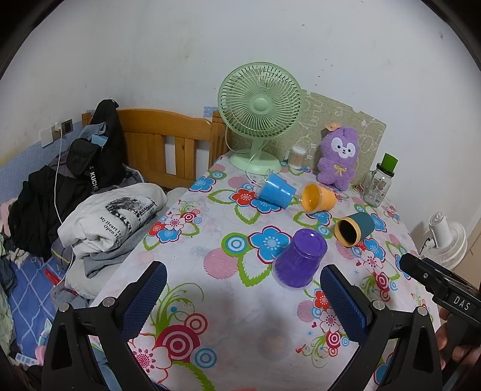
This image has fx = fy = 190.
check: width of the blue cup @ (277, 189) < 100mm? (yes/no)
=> yes
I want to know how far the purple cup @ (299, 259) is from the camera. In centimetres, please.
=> Roughly 23.6cm from the viewpoint.
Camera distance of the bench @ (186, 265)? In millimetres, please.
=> The bench @ (186, 265) sits about 274mm away.
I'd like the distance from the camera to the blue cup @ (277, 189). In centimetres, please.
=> Depth: 40.6cm.
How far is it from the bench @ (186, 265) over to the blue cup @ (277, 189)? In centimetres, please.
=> Estimated: 24.9cm.
